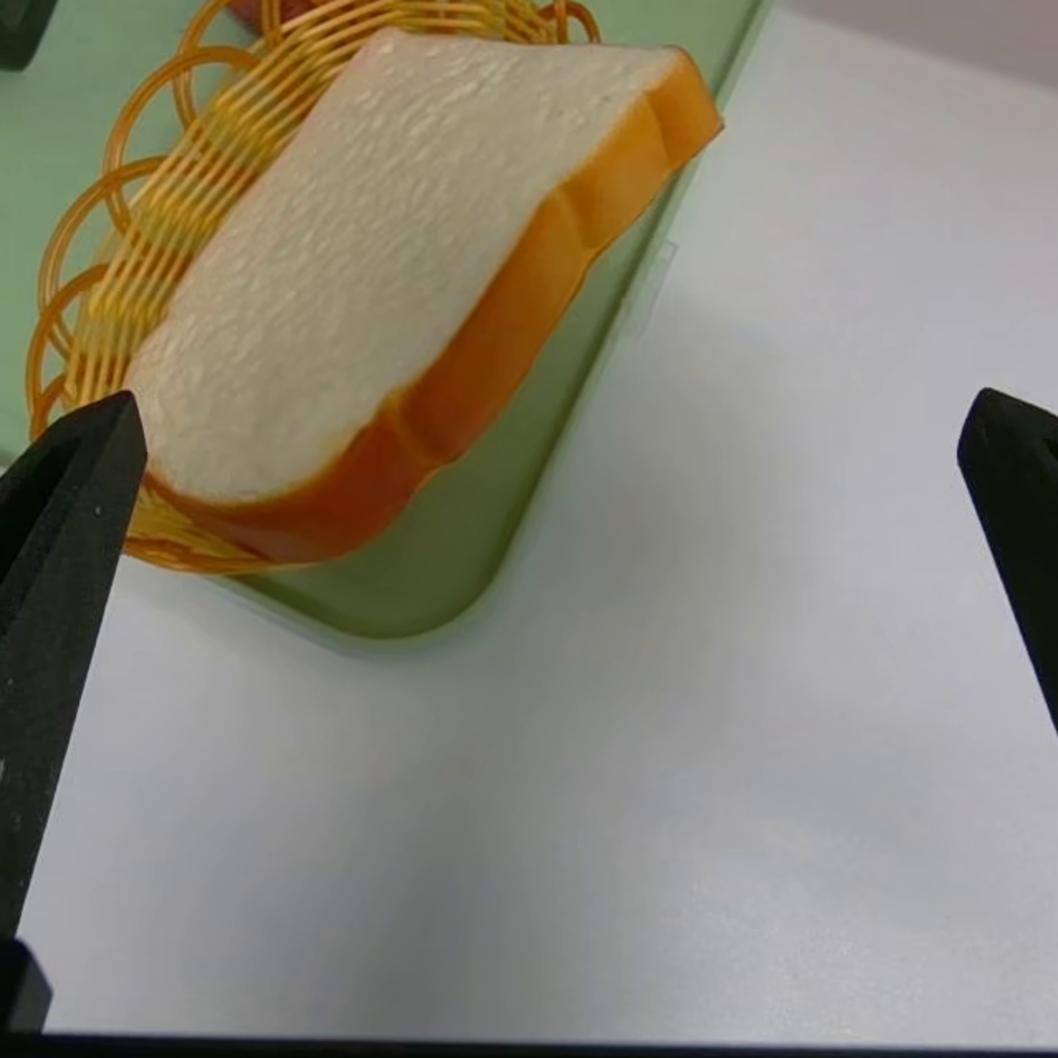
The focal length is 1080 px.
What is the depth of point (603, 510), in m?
0.287
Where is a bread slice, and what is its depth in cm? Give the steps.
Location: (376, 288)
Edges: (200, 522), (572, 45)
Span in the image = √((572 − 200)² + (522 − 45)²) = 605 px
Physical span ≈ 13.0 cm
Depth = focal length × physical span ÷ span in the image = 1080 × 13.0 ÷ 605 = 23.2 cm
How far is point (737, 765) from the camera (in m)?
0.266
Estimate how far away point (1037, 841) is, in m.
0.254
